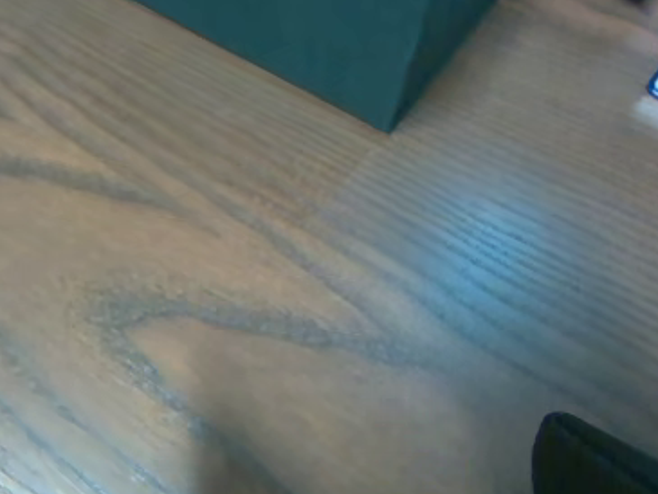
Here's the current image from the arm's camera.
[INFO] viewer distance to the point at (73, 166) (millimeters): 216
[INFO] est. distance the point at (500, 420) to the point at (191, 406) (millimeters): 96
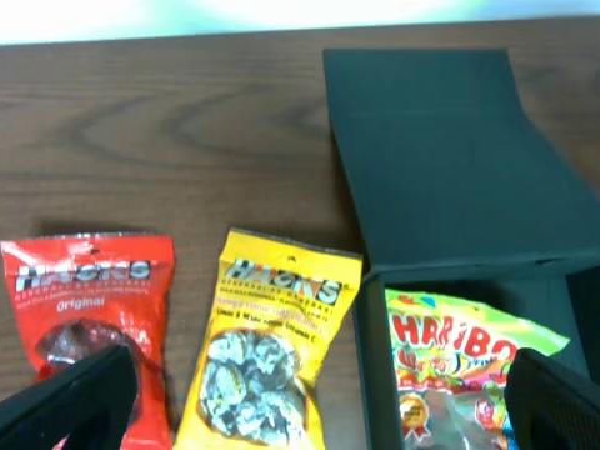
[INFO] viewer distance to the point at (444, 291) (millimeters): 333
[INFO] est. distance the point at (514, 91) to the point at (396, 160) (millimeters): 179
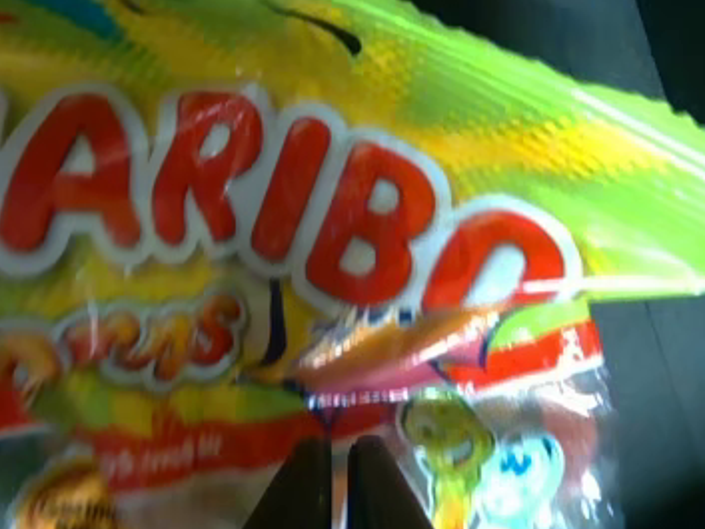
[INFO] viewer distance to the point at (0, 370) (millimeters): 102
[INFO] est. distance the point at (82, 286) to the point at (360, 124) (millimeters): 50
